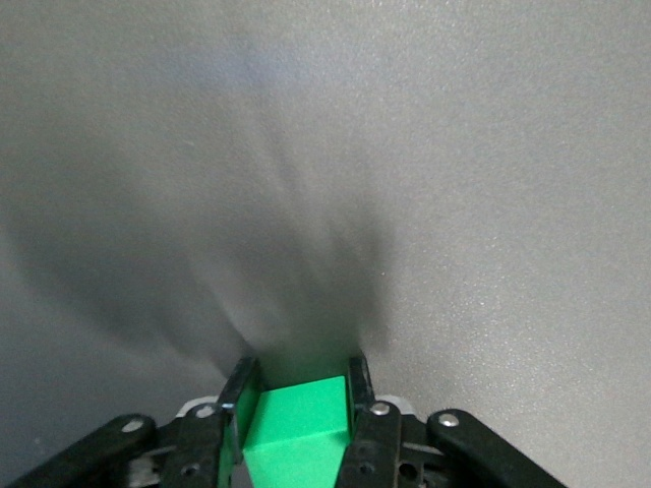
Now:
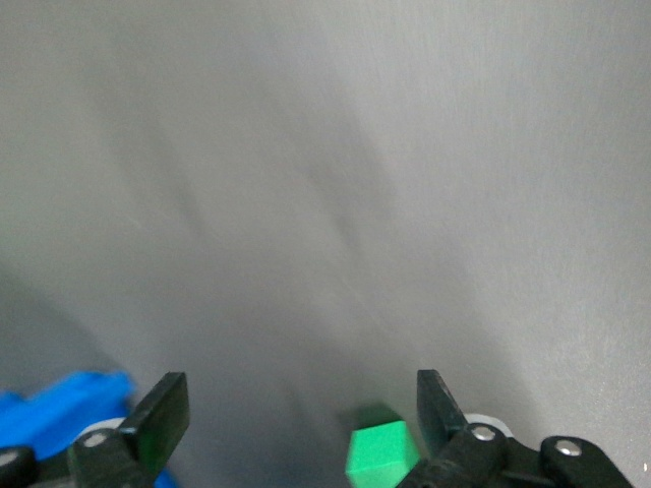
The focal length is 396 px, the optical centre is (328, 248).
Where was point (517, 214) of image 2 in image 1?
[601, 30]
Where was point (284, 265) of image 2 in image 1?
[173, 115]
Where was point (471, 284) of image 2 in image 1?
[506, 160]
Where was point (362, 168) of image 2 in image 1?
out of view
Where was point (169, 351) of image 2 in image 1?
out of view
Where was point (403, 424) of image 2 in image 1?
hidden
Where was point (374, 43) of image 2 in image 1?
out of view
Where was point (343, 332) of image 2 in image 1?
[277, 246]
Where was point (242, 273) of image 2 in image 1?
[91, 130]
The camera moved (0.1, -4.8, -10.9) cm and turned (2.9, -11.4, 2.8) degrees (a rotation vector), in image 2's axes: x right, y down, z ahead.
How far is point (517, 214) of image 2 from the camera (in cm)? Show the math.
Match in image 1: (601, 30)
Lens distortion: small
Without the rotation = (601, 30) rotated by (-2.9, 11.4, -2.8) degrees = (713, 3)
Disparity in y = 3 - 214 = -211 px
Pixels from centre = 3 - 248 = -245 px
Depth = (focal length * move down - pixels from centre * move ahead) / disparity = (396 * (-4.8) - (-245) * (-10.9)) / (-211) = (-1900.8 - 2670.5) / (-211) = -4571.3 / (-211) = 21.7 cm
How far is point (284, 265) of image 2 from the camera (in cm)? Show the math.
Match in image 1: (173, 115)
Lens distortion: small
Without the rotation = (173, 115) rotated by (-2.9, 11.4, -2.8) degrees = (255, 149)
Disparity in y = 149 - 265 = -116 px
Pixels from centre = 149 - 248 = -99 px
Depth = (focal length * move down - pixels from centre * move ahead) / disparity = (396 * (-4.8) - (-99) * (-10.9)) / (-116) = (-1900.8 - 1079.1) / (-116) = -2979.9 / (-116) = 25.7 cm
